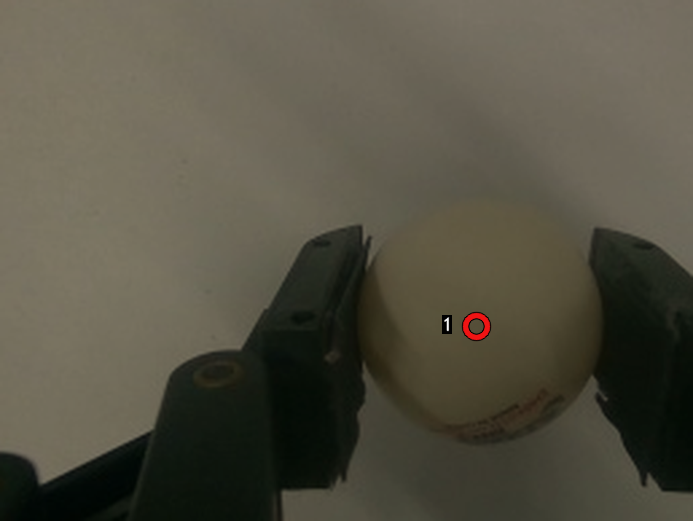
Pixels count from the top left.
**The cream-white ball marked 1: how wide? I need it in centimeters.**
3.1 centimetres

